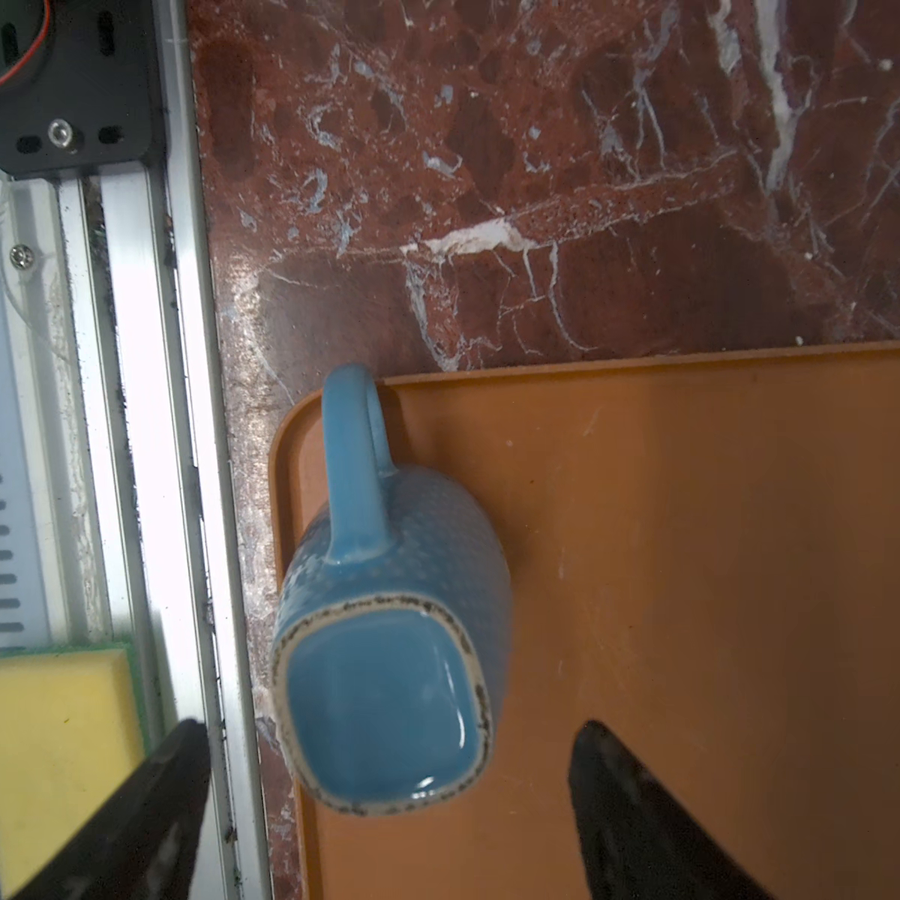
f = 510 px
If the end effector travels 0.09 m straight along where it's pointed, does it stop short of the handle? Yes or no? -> No
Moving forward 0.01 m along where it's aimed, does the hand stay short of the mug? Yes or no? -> Yes
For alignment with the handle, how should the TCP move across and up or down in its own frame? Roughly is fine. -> 0.01 m to the left, 0.03 m up
